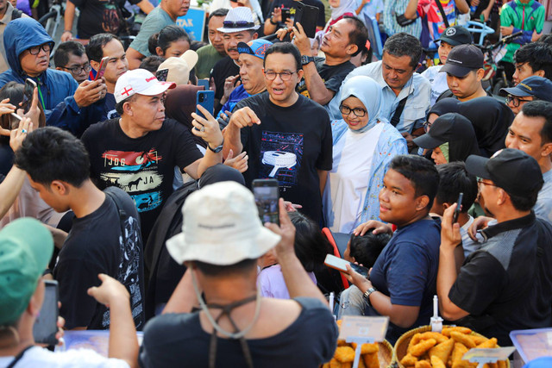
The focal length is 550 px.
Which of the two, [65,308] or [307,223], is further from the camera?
[307,223]

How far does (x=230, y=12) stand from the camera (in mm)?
5449

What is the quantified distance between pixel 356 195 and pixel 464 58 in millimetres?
1661

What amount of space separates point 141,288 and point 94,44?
2.96 meters

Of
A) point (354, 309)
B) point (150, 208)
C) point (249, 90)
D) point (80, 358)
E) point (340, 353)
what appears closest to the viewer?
point (80, 358)

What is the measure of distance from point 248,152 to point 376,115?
95 centimetres

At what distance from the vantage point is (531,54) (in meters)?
4.81

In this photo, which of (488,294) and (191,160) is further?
(191,160)

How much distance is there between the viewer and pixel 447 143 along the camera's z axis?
362cm

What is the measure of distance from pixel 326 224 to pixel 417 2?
4.04m

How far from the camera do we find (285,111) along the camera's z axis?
3711mm

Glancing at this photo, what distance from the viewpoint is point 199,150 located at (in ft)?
11.5

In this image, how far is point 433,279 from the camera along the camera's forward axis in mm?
2512

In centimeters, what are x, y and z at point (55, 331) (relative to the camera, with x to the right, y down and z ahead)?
(-72, 48, 179)

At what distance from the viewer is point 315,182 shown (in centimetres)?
372

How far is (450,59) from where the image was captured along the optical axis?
14.9 ft

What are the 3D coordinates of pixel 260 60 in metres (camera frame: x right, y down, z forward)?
(-0.12, -0.98, 4.38)

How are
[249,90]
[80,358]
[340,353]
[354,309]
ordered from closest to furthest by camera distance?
[80,358] < [340,353] < [354,309] < [249,90]

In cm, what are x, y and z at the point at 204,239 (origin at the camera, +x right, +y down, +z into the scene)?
(-19, 15, 148)

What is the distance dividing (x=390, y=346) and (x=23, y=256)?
1510 millimetres

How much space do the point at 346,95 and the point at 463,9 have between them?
4.52 meters

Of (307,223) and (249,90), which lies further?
(249,90)

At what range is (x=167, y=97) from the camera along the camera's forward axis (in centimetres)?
373
